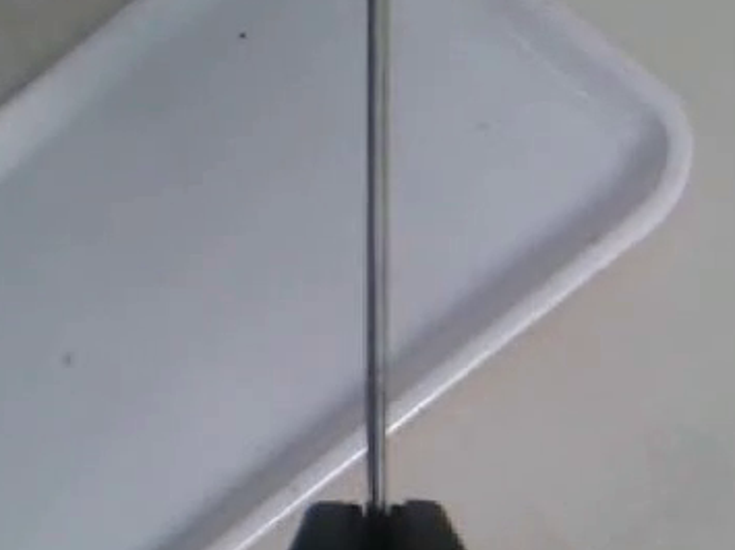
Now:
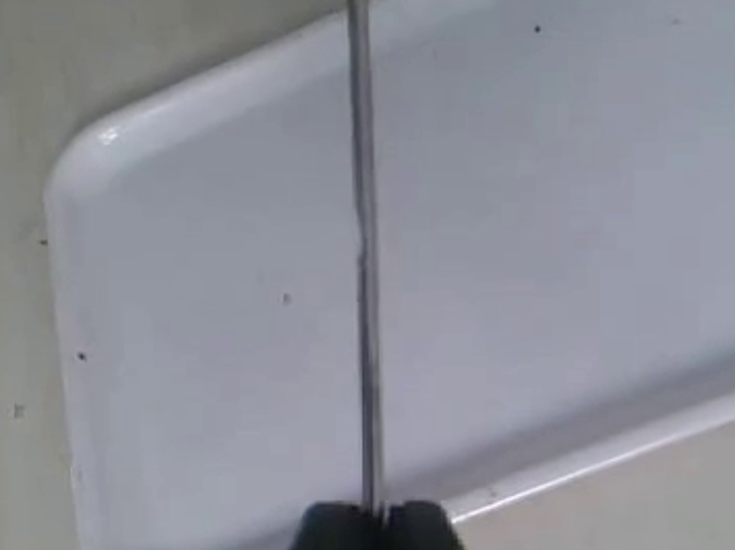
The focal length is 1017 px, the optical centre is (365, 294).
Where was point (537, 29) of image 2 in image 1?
[242, 36]
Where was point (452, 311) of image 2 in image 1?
[226, 324]
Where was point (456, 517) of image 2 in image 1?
[270, 521]
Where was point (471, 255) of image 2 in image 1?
[231, 266]
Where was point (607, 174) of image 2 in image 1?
[338, 155]
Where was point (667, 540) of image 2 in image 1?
[465, 480]
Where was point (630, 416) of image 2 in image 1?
[407, 375]
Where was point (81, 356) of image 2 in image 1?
out of view
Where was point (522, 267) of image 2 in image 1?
[281, 264]
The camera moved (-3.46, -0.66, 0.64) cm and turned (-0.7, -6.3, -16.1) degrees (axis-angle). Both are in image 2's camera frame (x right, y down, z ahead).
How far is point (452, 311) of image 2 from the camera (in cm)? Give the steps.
Same point in image 1: (226, 324)
Lens distortion: small
Corrected for the turn = (226, 324) rotated by (0.7, 6.3, 16.1) degrees = (336, 288)
Disparity in x = 336 − 452 = -116 px
Pixels from centre = 336 − 365 = -29 px
Depth = (focal length × move right − pixels from centre × move ahead) ÷ disparity = (1017 × (-3.46) − (-29) × 0.64) ÷ (-116) = (-3518.82 − (-18.56)) ÷ (-116) = -3500.26 ÷ (-116) = 30.2 cm
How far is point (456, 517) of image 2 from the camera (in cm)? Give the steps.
Same point in image 1: (270, 521)
Lens distortion: small
Corrected for the turn = (270, 521) rotated by (0.7, 6.3, 16.1) degrees = (324, 487)
Disparity in x = 324 − 456 = -132 px
Pixels from centre = 324 − 365 = -41 px
Depth = (focal length × move right − pixels from centre × move ahead) ÷ disparity = (1017 × (-3.46) − (-41) × 0.64) ÷ (-132) = (-3518.82 − (-26.24)) ÷ (-132) = -3492.58 ÷ (-132) = 26.5 cm
